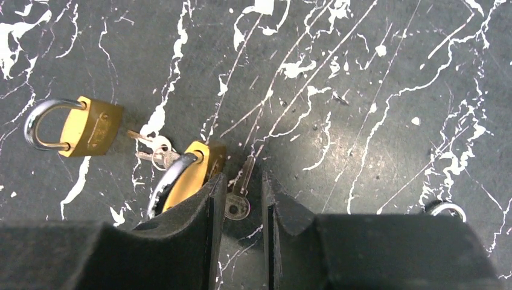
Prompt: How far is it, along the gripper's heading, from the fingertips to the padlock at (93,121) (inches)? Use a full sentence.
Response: The approach depth from the fingertips to the padlock at (93,121) is about 1.2 in.

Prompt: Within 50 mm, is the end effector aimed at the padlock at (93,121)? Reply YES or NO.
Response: NO.

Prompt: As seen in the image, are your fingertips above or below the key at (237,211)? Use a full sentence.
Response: In the image, the fingertips are above the key at (237,211).

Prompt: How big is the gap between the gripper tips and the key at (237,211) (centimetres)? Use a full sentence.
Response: Measured at the fingertips, my distance to the key at (237,211) is 3.3 cm.

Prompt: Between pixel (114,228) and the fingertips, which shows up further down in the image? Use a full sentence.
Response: Pixel (114,228) is further down in the image.

